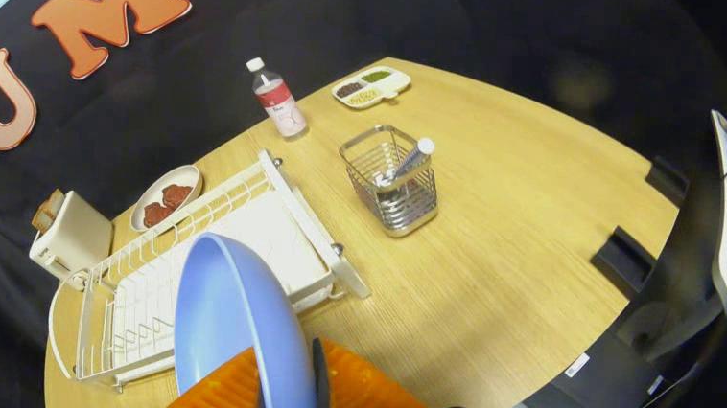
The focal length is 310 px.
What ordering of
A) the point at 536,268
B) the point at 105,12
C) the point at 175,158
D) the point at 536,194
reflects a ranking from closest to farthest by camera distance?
the point at 536,268 → the point at 536,194 → the point at 105,12 → the point at 175,158

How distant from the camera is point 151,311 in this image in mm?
360

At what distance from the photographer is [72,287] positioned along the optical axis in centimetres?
47.0

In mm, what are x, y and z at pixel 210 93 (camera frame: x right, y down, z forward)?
(-357, -319, 658)

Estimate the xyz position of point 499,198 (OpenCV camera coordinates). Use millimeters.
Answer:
(167, -8, 359)

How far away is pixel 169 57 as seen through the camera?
1.814 ft

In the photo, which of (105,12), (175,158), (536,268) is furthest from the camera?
(175,158)

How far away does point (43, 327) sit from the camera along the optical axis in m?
0.47

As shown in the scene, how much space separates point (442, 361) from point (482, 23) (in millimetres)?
1072

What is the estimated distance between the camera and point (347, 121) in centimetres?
61.4

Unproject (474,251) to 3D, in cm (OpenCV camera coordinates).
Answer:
(11.9, 5.5, 31.6)

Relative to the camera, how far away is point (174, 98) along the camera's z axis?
0.62m

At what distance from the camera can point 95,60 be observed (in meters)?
0.45

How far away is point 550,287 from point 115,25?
920mm

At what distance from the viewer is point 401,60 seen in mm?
792

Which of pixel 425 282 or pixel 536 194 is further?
pixel 536 194

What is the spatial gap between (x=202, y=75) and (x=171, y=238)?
1.502 feet

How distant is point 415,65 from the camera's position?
732mm

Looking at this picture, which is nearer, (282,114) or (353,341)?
(353,341)

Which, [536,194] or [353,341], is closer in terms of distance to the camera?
[353,341]

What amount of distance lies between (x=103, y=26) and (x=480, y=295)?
88.5 cm

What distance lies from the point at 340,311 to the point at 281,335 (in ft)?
0.71

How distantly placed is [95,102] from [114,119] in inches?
2.93
